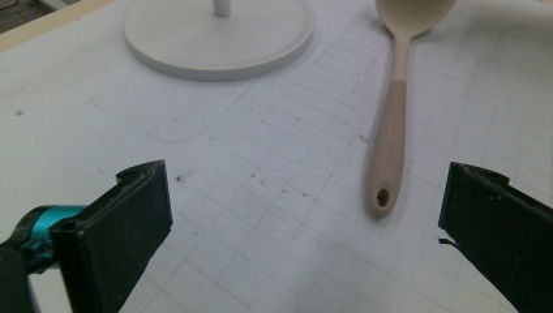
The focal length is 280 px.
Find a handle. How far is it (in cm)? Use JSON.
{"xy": [389, 149], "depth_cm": 20.5}
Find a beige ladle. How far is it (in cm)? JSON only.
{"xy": [410, 16], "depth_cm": 32.0}
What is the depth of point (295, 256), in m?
0.171
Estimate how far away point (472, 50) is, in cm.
31.6
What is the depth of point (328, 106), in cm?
25.0
